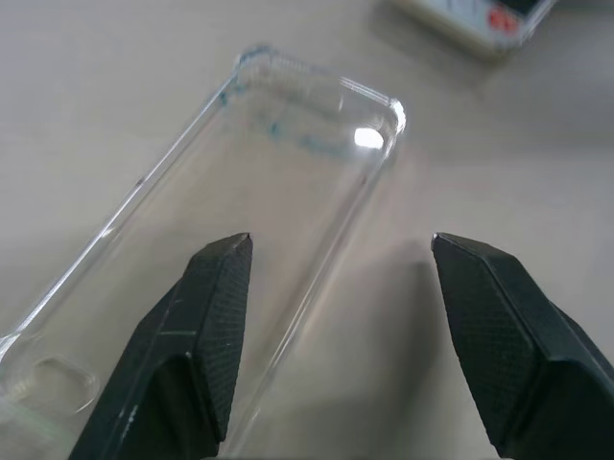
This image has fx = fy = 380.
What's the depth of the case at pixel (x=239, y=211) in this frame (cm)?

11

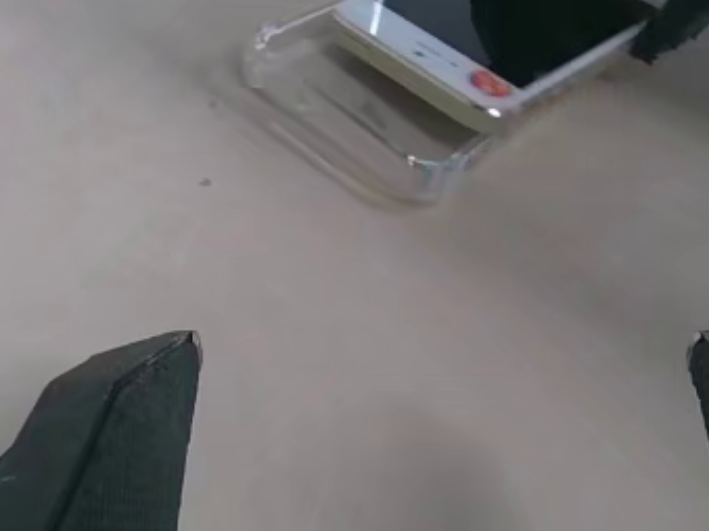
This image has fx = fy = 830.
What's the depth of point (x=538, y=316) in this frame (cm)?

17

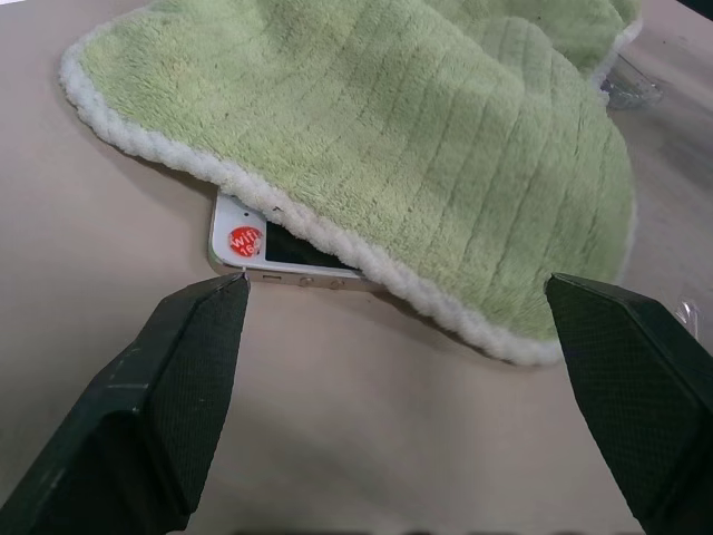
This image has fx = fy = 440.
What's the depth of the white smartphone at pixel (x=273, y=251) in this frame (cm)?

14

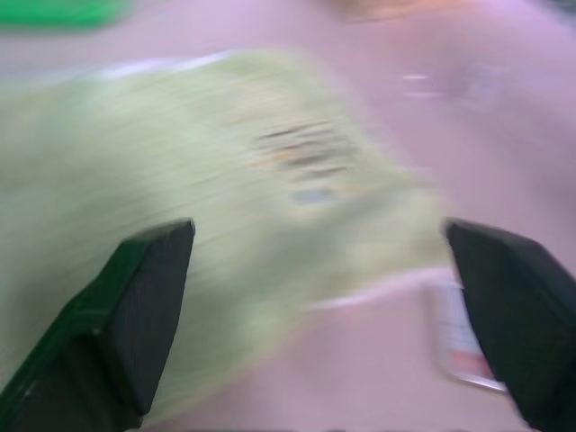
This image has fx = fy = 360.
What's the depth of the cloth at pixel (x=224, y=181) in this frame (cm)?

16

